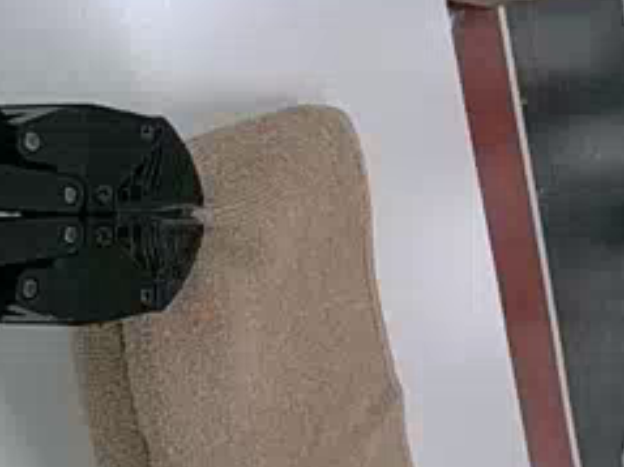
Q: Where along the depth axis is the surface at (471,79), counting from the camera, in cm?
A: ~249.7 centimetres
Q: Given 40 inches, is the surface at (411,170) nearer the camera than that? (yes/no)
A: yes
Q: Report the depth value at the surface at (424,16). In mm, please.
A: ~451 millimetres
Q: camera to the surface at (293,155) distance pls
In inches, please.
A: ~11.1 inches
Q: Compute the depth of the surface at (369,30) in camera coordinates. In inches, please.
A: ~15.5 inches
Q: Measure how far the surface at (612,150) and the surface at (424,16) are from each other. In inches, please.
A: ~186.5 inches
